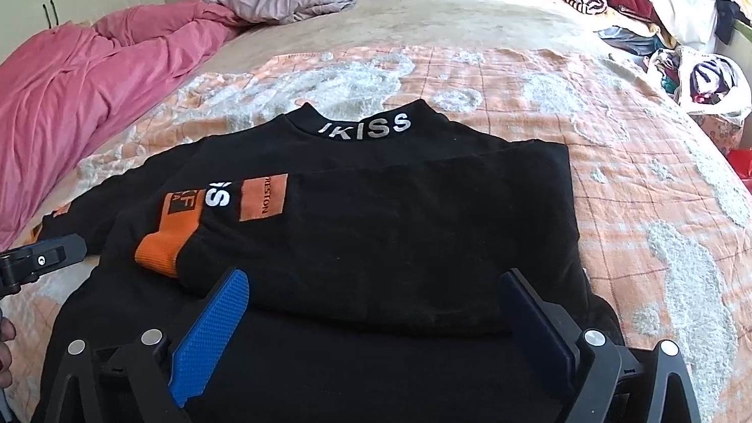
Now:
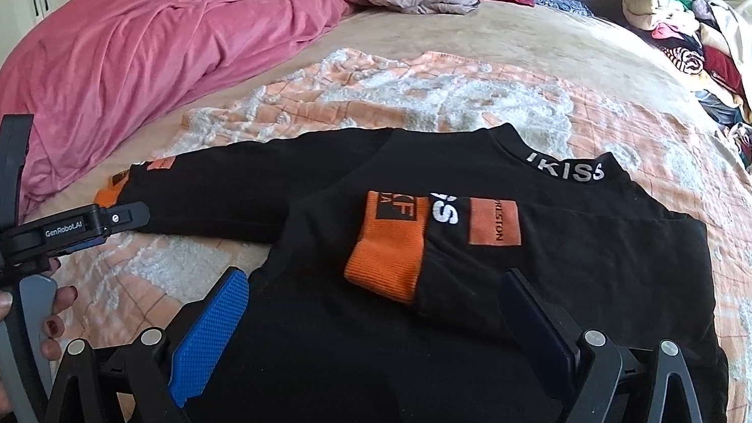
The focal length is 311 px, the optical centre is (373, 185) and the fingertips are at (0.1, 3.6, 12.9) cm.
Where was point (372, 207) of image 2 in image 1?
[167, 205]
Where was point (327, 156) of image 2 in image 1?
[159, 173]
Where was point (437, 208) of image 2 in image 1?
[209, 195]
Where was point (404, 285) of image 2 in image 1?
[170, 262]
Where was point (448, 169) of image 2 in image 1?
[243, 159]
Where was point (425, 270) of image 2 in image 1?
[185, 248]
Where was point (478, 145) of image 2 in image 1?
[273, 131]
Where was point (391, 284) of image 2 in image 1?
[163, 263]
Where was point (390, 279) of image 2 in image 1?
[162, 258]
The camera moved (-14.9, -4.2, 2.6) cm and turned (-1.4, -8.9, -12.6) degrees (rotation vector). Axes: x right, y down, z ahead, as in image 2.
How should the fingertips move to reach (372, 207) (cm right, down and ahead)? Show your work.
Same point in image 1: (167, 205)
Lens distortion: too large to triangulate
Depth ≈ 24.1 cm
Right of the camera = (x - centre x) × depth / focal length = (372 - 373) × 24.1 / 311 = -0.1 cm
Down from the camera = (y - centre y) × depth / focal length = (207 - 185) × 24.1 / 311 = 1.7 cm
Offset = (right, down, depth) - fingertips = (-0.1, 1.7, 24.1) - (0.1, 3.6, 12.9) = (-0.2, -1.9, 11.2) cm
Would the fingertips close on that exact spot? no
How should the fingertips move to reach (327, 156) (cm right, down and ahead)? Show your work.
Same point in image 1: (159, 173)
Lens distortion: too large to triangulate
Depth ≈ 30.4 cm
Right of the camera = (x - centre x) × depth / focal length = (327 - 373) × 30.4 / 311 = -4.5 cm
Down from the camera = (y - centre y) × depth / focal length = (156 - 185) × 30.4 / 311 = -2.8 cm
Offset = (right, down, depth) - fingertips = (-4.5, -2.8, 30.4) - (0.1, 3.6, 12.9) = (-4.6, -6.4, 17.5) cm
Would the fingertips close on that exact spot? no
